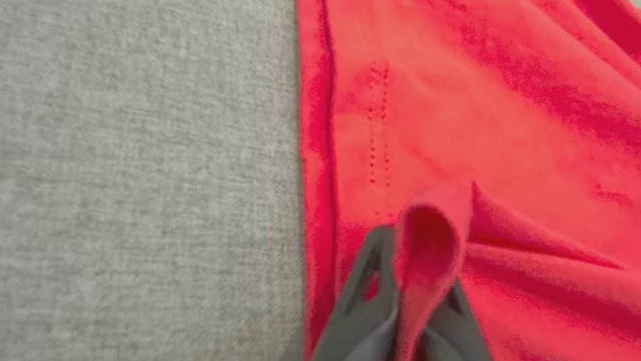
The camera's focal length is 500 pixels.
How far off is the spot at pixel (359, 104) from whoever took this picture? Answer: 13.1 cm
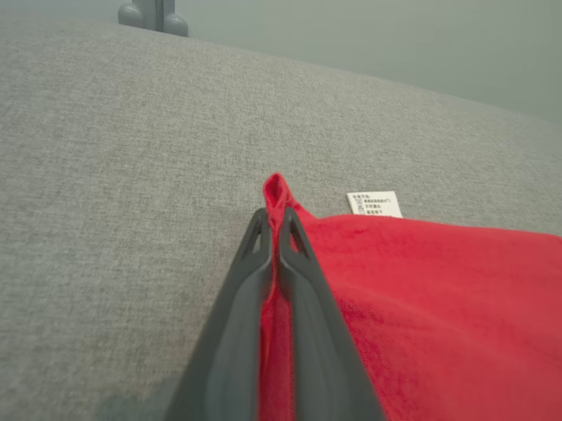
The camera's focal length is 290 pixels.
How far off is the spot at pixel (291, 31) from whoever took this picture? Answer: 46.1 cm
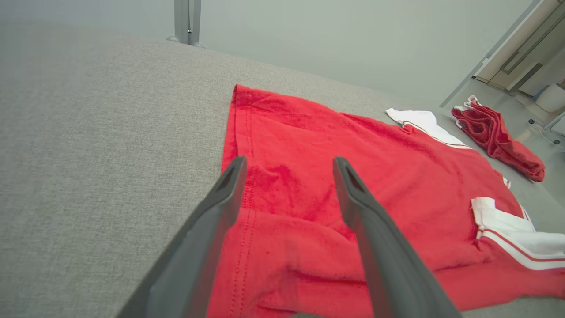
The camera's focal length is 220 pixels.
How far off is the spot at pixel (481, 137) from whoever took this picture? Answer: 41.2 cm
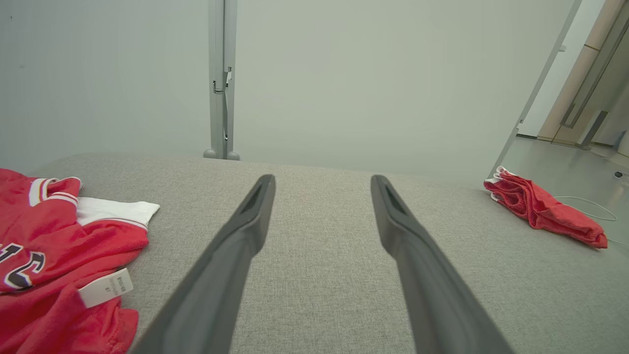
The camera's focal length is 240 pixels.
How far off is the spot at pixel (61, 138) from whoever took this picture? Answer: 64.5 cm
